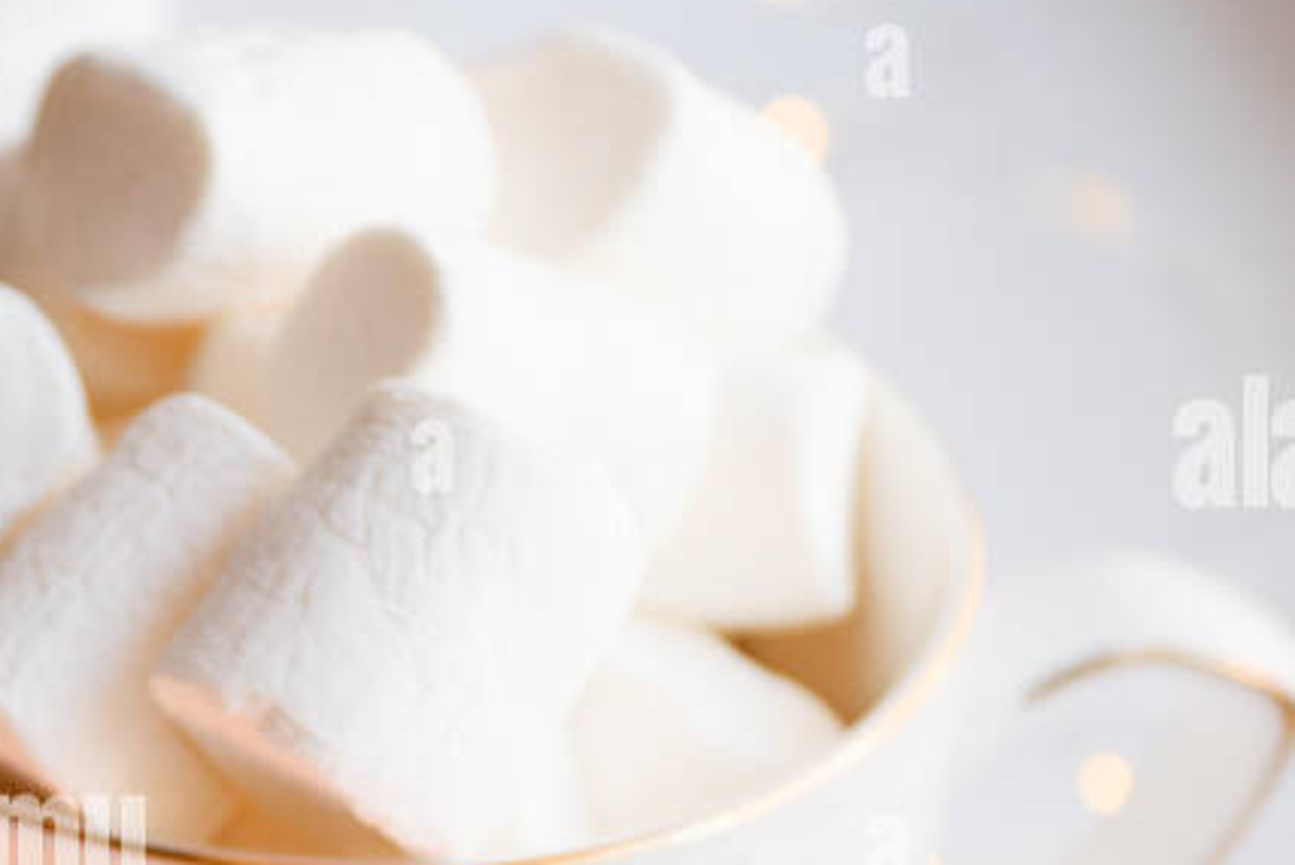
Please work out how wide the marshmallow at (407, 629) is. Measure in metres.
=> 0.032
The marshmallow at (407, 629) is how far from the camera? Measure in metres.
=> 0.484
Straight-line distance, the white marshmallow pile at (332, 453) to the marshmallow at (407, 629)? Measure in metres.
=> 0.020
